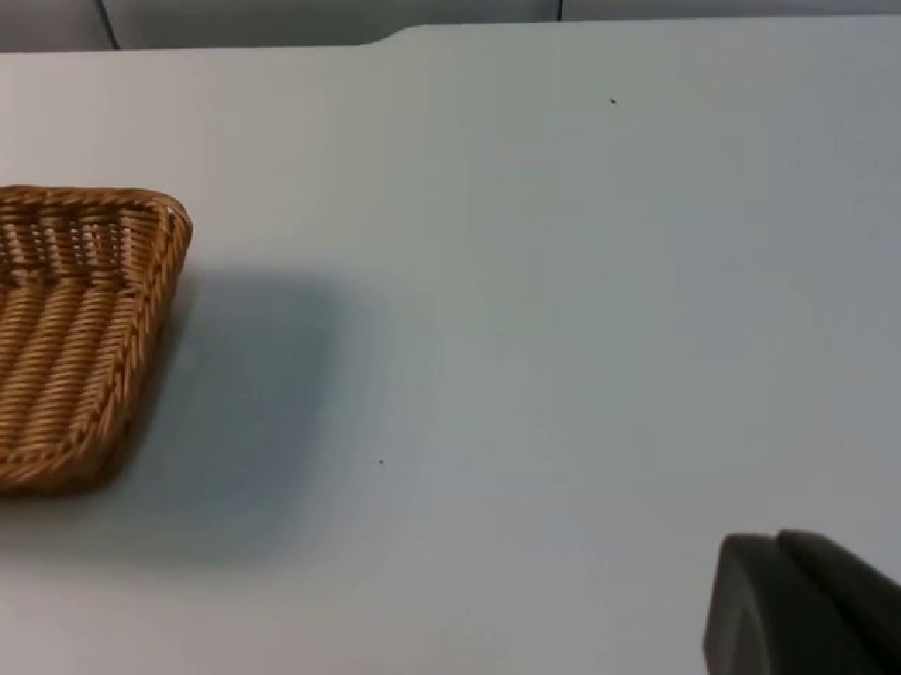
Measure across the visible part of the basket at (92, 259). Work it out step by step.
Real span ≈ 17.3 cm
Opposite edges: (95, 189), (95, 485)
Span in pixels = 485 − 189 = 296 px
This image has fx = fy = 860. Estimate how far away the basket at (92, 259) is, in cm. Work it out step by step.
Distance = focal length × real span ÷ span in pixels = 860 × 17.3 ÷ 296 = 50.3 cm
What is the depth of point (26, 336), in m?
0.503
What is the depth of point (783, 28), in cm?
71.4
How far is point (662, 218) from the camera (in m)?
0.576
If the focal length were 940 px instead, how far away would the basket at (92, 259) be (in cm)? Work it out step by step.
Distance = focal length × real span ÷ span in pixels = 940 × 17.3 ÷ 296 = 54.9 cm
